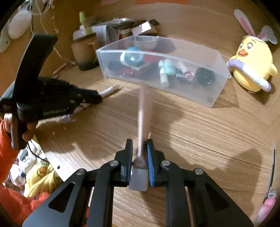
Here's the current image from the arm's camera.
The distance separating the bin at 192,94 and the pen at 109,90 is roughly 15.7 cm.
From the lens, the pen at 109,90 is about 20.6 cm away.
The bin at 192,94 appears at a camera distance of 16.9 cm.
